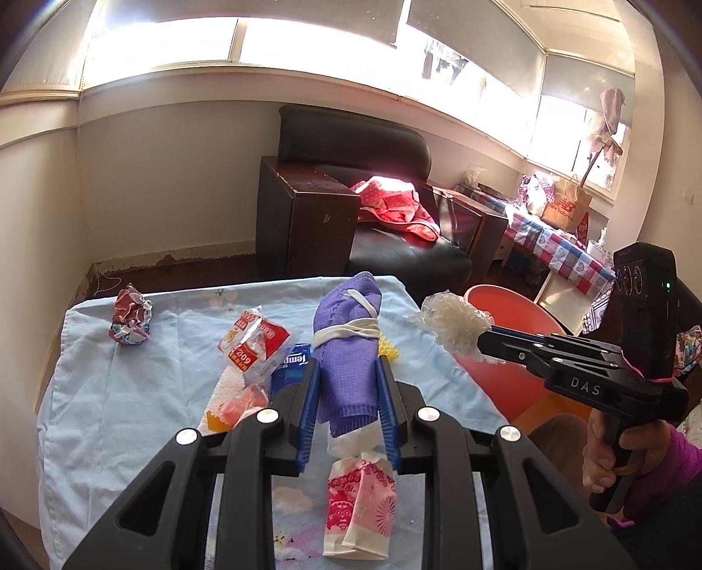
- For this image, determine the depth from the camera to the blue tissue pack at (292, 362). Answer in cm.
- The camera sees the blue tissue pack at (292, 362) at a depth of 25.1cm.
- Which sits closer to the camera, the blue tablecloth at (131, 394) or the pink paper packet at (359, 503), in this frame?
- Checking the blue tablecloth at (131, 394) against the pink paper packet at (359, 503), the one with less depth is the pink paper packet.
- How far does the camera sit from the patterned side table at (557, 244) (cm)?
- The depth of the patterned side table at (557, 244) is 117.4cm.
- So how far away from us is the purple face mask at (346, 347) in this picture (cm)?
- The photo places the purple face mask at (346, 347) at a depth of 12.7cm.
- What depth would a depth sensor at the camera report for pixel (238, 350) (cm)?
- The estimated depth of pixel (238, 350) from the camera is 21.5cm.
